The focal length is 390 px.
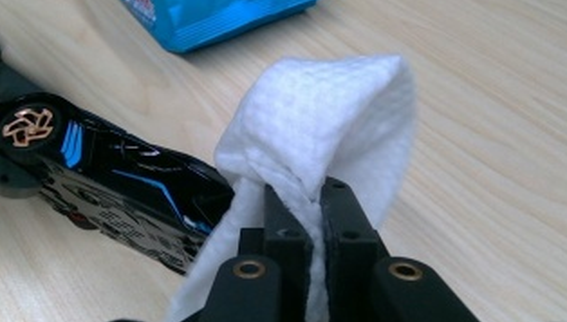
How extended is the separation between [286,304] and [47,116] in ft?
0.358

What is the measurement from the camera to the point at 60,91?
0.225 meters

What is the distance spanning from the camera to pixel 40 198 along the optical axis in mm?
185

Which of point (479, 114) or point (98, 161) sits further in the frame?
point (479, 114)

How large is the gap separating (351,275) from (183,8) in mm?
190

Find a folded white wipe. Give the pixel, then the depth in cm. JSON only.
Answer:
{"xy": [325, 113], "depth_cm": 9.7}

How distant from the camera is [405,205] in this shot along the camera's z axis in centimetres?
19.9

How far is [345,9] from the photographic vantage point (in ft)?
0.946

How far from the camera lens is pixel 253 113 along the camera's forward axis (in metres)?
0.100

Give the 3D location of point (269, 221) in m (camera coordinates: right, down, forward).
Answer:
(-0.003, 0.012, 0.079)

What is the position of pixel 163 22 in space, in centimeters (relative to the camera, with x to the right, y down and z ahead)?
(-7.2, -8.2, 23.4)

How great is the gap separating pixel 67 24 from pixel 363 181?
23.8 centimetres

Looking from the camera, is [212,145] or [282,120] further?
[212,145]

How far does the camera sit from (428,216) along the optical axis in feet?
0.644

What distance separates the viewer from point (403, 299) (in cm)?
6.1

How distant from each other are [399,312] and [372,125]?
0.065m

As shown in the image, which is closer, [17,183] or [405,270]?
[405,270]

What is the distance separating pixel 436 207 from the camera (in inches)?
7.87
